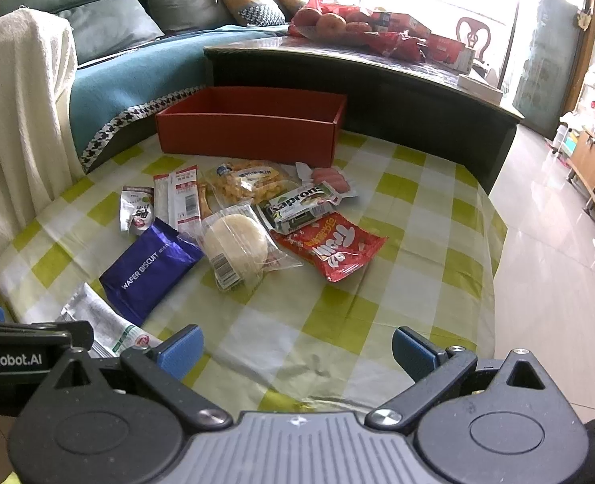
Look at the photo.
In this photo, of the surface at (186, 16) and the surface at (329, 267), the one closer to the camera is the surface at (329, 267).
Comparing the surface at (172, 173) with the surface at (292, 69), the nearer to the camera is the surface at (172, 173).
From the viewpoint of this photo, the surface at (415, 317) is twenty-six centimetres away.
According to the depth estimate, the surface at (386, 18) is sixty-five centimetres from the camera.
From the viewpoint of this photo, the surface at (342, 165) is forty-three centimetres away.
